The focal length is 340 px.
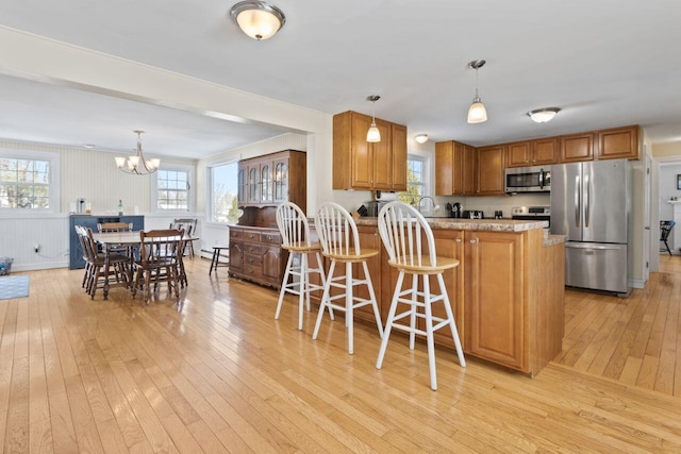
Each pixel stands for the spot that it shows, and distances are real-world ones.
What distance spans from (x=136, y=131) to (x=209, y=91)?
2660 millimetres

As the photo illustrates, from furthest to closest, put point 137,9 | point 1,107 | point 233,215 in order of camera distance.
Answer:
point 233,215, point 1,107, point 137,9

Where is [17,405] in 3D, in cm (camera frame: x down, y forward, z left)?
(97, 185, 176)

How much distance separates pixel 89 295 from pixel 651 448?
5.30 meters

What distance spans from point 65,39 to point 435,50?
8.76ft

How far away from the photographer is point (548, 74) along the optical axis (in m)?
3.03

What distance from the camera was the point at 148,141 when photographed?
5.94 metres

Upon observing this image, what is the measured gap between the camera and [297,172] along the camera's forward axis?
4781 millimetres

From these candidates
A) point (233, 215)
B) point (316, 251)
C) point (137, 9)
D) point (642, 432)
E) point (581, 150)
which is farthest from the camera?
point (233, 215)

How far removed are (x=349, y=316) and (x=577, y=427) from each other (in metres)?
1.44

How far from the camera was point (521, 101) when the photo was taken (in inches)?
147

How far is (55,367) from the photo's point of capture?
7.55 feet

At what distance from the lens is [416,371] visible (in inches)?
88.7

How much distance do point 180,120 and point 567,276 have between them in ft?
18.9

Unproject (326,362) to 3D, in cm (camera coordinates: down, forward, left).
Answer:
(95, 239, 10)

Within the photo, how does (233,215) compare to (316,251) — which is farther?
(233,215)

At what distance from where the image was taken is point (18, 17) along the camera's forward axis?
2.12 meters

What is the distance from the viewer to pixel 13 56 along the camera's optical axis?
89.6 inches

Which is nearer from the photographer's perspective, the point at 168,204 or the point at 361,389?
the point at 361,389

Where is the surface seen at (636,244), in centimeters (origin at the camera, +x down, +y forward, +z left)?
(24, 477, -416)

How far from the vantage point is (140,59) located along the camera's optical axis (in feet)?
8.86

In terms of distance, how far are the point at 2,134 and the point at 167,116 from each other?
10.7 ft

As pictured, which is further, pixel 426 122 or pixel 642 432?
pixel 426 122
